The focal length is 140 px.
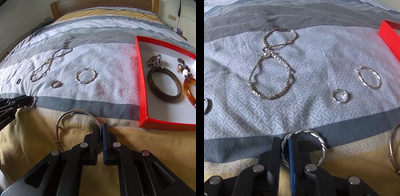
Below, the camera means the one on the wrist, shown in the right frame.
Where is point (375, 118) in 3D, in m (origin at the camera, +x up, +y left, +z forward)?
(-0.022, -0.083, 0.142)

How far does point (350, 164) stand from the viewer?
11.1 cm

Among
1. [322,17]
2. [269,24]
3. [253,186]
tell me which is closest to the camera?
[253,186]

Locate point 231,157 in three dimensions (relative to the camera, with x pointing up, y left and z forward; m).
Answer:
(-0.051, 0.059, 0.101)

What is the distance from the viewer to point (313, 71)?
170 millimetres

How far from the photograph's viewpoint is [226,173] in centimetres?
9.2

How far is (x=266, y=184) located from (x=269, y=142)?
5.0 cm

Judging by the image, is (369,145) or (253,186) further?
(369,145)

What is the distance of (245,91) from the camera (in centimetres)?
14.2

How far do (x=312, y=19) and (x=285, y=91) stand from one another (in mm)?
193

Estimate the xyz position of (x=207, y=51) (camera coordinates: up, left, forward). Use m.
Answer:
(0.081, 0.154, 0.185)

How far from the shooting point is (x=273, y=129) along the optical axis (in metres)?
0.121

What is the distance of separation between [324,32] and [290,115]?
0.173 meters

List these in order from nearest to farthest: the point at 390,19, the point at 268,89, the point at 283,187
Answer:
the point at 283,187, the point at 268,89, the point at 390,19

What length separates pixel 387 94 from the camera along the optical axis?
16.5cm

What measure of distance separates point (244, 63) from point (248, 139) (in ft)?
0.341

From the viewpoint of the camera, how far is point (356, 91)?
0.525 feet

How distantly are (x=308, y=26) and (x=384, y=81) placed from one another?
0.534 ft

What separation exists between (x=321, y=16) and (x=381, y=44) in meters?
0.140

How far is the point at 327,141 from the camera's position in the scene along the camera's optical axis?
12.2 centimetres

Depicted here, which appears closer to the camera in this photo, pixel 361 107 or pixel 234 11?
pixel 361 107

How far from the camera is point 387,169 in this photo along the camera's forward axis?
110 mm

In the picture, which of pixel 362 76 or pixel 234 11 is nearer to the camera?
pixel 362 76
